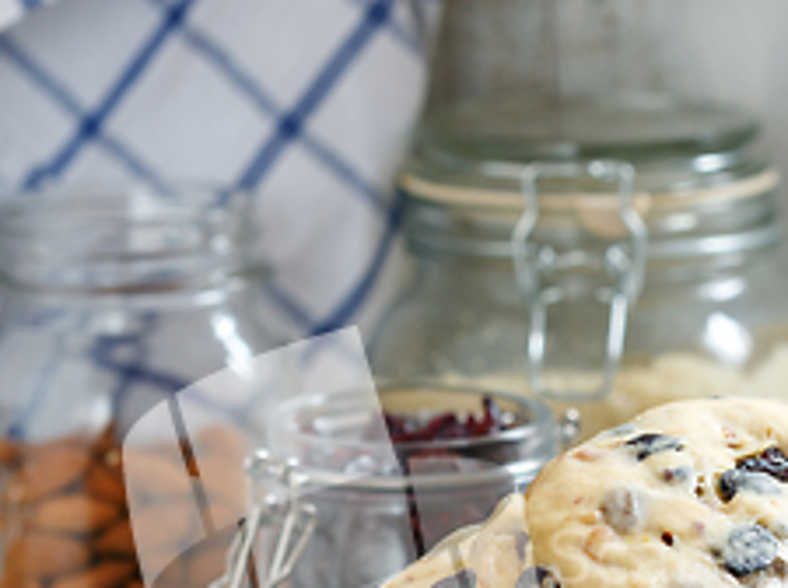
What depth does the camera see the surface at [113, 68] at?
Around 82.1 centimeters.
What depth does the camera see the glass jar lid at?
Around 78.4 centimeters.
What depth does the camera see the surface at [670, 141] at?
Around 78.8 centimeters.
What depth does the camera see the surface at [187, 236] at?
Around 79.3 centimeters.
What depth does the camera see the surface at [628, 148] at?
Around 78.7 centimeters.
